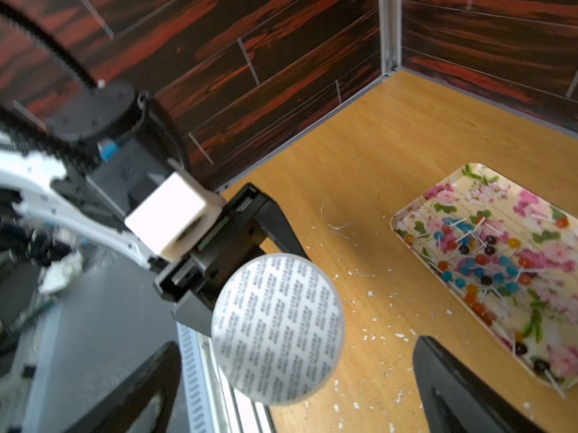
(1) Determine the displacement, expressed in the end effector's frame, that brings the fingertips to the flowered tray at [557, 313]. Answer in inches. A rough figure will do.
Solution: right 14, down 7, forward 7
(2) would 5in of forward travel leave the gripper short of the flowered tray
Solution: yes
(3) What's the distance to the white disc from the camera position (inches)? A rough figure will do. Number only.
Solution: 4
